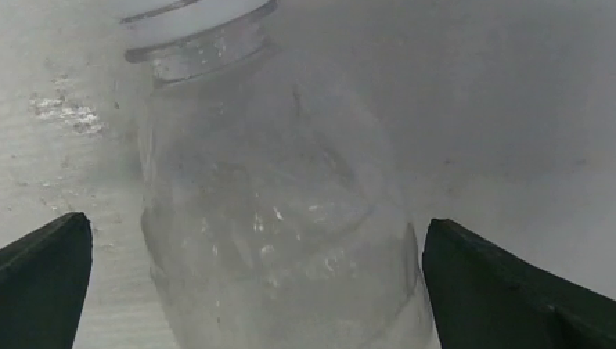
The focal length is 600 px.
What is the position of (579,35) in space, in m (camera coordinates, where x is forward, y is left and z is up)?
(0.156, -0.069, 0.036)

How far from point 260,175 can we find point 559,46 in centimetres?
8.7

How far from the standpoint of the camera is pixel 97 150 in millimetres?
162

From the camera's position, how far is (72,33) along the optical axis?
146 millimetres

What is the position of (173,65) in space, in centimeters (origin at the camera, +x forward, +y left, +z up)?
(13.0, 3.0, 2.4)

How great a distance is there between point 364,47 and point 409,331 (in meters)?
0.072

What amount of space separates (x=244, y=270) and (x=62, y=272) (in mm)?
38

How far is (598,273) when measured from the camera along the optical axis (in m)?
0.194

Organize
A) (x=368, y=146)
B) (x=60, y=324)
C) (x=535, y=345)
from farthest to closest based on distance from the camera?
(x=368, y=146), (x=60, y=324), (x=535, y=345)

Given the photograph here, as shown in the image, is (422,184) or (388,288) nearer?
(388,288)

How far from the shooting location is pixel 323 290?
136 millimetres

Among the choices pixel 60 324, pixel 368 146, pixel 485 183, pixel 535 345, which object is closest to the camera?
pixel 535 345

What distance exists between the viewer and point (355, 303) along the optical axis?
14.0 cm

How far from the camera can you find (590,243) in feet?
0.616

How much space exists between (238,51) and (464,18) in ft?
0.196

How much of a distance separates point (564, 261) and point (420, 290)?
0.059 meters

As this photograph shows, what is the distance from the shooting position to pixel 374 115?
162 mm

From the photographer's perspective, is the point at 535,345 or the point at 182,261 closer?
the point at 535,345

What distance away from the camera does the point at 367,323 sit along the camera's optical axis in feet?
0.472

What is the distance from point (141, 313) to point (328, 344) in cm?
7.5

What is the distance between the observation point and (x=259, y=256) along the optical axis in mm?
130

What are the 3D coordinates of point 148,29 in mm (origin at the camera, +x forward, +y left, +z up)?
(128, 35, 32)

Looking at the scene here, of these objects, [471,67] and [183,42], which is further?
[471,67]
